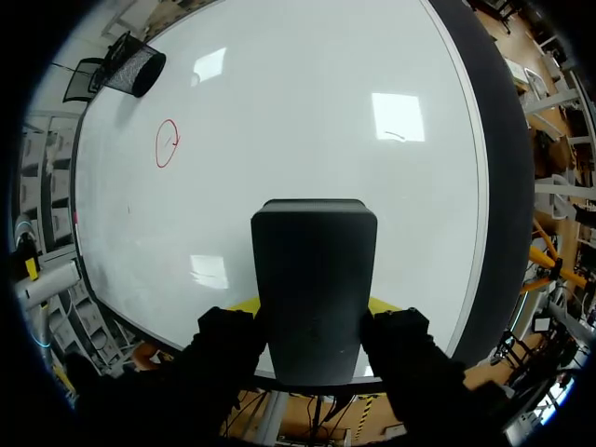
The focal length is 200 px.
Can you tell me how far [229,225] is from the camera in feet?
0.58

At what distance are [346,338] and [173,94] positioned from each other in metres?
0.30

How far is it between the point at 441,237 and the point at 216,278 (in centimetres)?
23.1

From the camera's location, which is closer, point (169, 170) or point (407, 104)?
point (407, 104)

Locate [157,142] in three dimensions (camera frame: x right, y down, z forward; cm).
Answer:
(-18.9, -10.2, 17.4)

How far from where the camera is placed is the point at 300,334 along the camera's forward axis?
0.274ft

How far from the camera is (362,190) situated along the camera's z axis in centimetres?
15.6

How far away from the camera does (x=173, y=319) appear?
0.717 ft

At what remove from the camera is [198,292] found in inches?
7.80

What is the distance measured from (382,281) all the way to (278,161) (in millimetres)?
141

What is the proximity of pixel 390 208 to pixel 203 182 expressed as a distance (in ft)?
0.58

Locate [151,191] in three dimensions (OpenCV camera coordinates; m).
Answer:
(-0.200, -0.041, 0.186)

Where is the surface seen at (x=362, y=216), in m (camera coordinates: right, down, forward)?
(0.020, -0.003, 0.072)

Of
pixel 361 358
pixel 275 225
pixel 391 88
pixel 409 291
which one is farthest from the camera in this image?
pixel 361 358

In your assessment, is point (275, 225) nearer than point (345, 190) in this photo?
Yes

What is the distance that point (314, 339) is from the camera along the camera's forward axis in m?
0.08

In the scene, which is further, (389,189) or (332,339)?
(389,189)

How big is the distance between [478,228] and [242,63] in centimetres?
29.8

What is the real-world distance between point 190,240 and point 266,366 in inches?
7.47

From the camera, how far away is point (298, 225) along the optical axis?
0.07 meters

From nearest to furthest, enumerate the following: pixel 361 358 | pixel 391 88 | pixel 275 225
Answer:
pixel 275 225
pixel 391 88
pixel 361 358

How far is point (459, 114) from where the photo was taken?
12.9 cm

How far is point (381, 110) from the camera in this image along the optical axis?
0.14m
